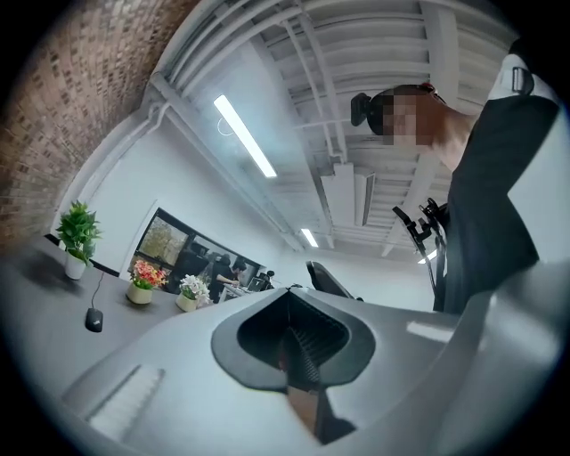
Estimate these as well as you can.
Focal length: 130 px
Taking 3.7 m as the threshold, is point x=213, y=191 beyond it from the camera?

No

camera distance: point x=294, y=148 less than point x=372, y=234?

Yes

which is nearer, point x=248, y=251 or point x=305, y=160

Point x=305, y=160

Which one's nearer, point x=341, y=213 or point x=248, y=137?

Point x=248, y=137

